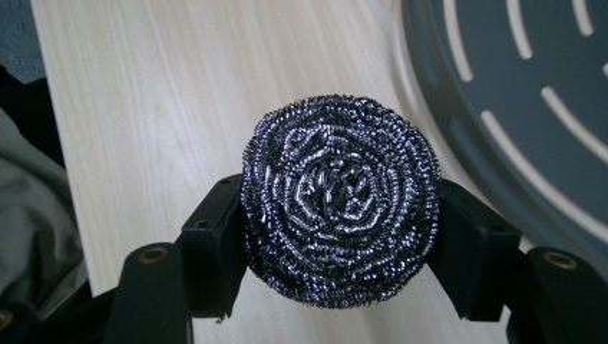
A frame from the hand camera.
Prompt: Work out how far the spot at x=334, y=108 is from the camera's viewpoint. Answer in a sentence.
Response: From the lens, the spot at x=334, y=108 is about 7 centimeters away.

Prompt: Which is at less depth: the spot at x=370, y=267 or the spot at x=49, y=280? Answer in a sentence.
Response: Between the spot at x=370, y=267 and the spot at x=49, y=280, the lens is nearest to the spot at x=370, y=267.

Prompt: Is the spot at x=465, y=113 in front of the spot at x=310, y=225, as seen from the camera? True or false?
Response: false

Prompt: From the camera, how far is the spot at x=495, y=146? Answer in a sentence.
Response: The range from the camera to the spot at x=495, y=146 is 19 centimeters.

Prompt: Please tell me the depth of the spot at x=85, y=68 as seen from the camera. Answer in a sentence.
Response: Measured from the camera, the spot at x=85, y=68 is 21 centimeters away.

